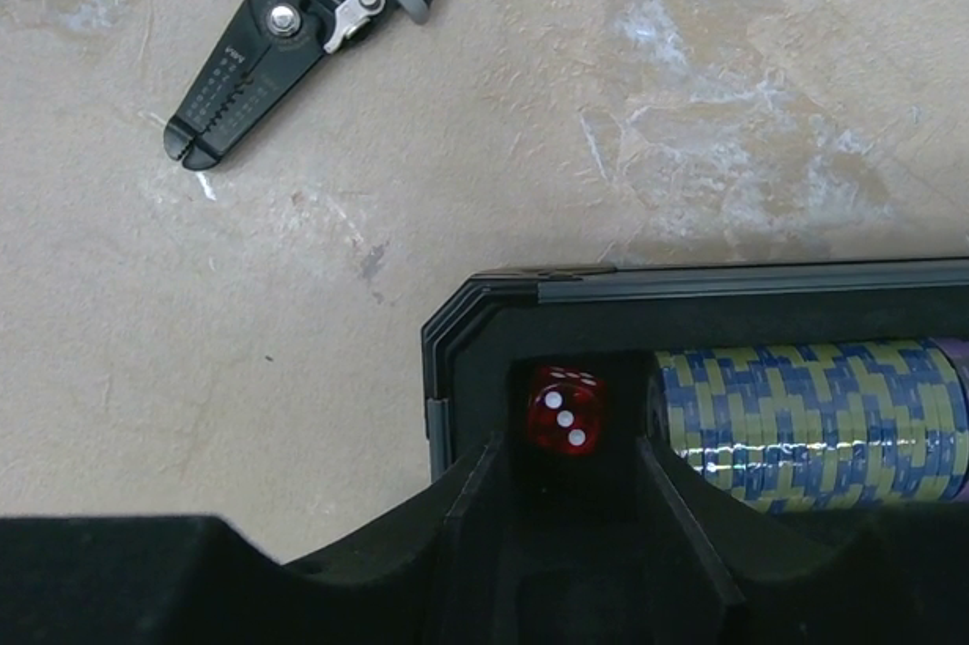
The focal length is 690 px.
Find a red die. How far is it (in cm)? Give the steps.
Pixel: (567, 401)
Edge pixels: (560, 454), (572, 368)
Span in pixels = sqrt((572 - 560)^2 + (454 - 368)^2) = 87 px
Physical span: about 2.1 cm
Depth = focal length * physical span / span in pixels = 690 * 2.1 / 87 = 16.7 cm
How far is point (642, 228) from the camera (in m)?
0.208
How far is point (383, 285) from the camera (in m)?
0.204
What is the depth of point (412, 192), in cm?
20.3
